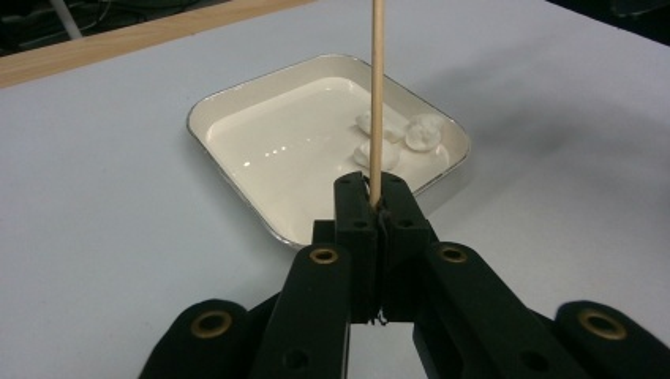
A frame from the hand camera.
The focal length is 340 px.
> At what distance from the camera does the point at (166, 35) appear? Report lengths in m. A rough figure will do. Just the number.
0.37
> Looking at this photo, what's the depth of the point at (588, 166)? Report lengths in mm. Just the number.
244
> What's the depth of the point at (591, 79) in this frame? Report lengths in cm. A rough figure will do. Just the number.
32
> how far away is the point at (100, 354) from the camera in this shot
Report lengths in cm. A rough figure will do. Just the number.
15
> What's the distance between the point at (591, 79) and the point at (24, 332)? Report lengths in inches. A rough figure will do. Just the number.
18
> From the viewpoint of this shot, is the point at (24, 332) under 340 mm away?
yes
